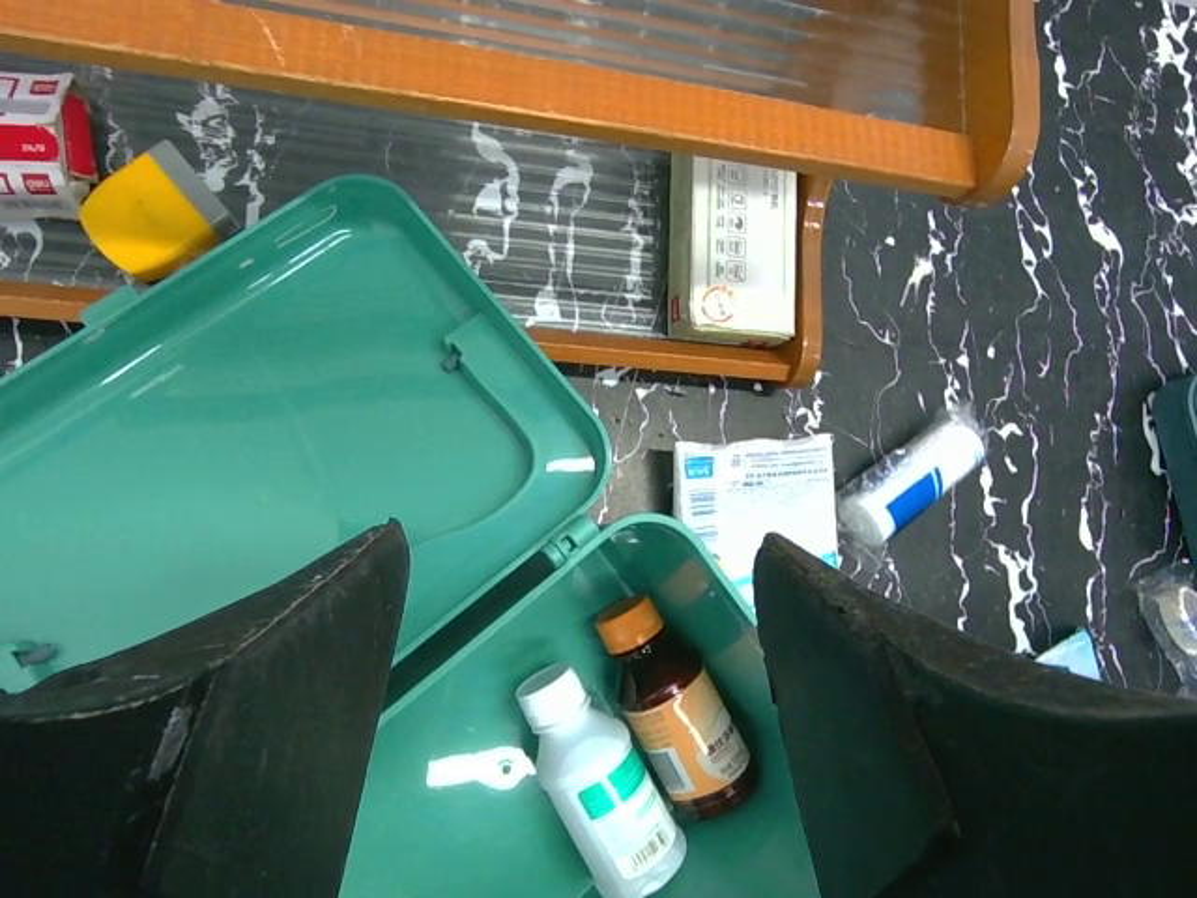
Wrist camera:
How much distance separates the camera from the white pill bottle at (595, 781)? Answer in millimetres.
311
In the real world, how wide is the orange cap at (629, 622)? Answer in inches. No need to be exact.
1
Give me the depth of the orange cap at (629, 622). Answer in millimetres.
332
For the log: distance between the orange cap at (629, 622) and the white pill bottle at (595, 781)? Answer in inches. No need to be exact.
3
